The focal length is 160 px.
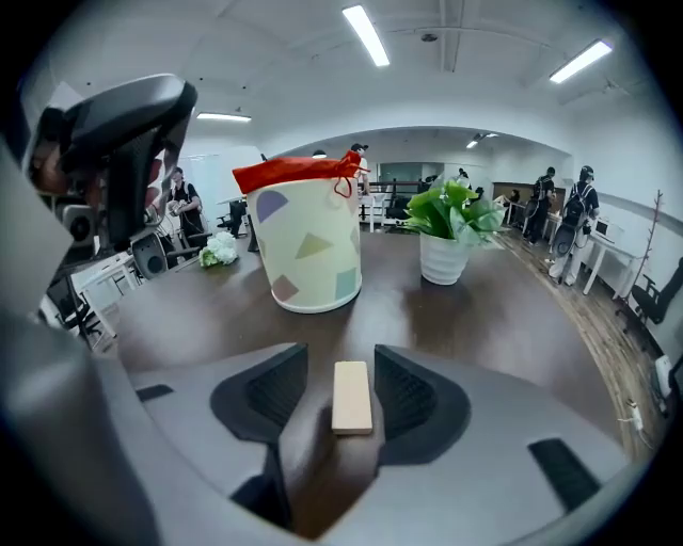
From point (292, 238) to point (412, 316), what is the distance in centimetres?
20.3

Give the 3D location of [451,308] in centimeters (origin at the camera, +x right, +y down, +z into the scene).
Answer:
(18.1, 6.6, 22.5)

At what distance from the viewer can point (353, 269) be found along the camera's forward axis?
0.253 m

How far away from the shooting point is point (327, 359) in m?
0.175

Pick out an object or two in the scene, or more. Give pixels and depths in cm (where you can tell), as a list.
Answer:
- pale flat wooden block [351,397]: 11.0 cm
- desk [502,319]
- container [311,251]: 20.3 cm

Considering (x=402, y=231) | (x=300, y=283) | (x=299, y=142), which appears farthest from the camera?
(x=299, y=142)

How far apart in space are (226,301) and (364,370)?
0.305 meters

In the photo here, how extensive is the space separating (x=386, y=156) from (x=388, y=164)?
270mm

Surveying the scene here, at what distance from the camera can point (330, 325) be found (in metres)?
0.225

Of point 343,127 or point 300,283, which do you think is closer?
point 300,283

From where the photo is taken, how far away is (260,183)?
16.8 centimetres

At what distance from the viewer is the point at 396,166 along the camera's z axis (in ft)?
14.031

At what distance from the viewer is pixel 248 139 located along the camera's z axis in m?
3.741

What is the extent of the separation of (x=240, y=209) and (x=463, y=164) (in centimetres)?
542.8

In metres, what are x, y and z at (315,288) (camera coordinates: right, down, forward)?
(-0.035, 0.029, 0.229)

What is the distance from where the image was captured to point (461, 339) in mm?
172

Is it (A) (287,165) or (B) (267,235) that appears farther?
(B) (267,235)

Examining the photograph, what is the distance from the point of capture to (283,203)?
0.571ft
